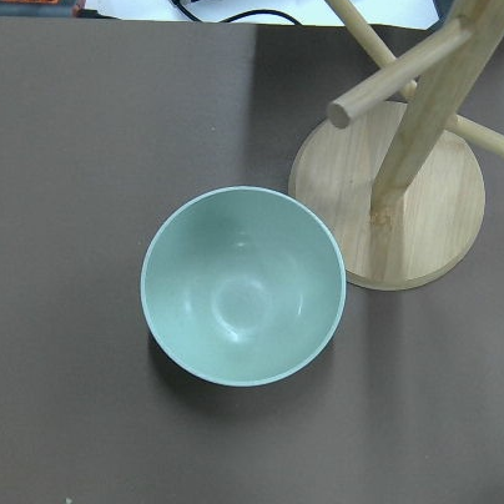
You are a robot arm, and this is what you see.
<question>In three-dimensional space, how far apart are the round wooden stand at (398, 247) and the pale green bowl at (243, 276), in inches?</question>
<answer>around 4.7 inches</answer>
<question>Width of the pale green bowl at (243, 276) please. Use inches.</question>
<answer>around 5.3 inches</answer>
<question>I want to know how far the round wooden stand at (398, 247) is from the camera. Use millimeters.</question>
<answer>around 435 millimeters</answer>
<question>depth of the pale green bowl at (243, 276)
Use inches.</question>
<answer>around 17.0 inches</answer>
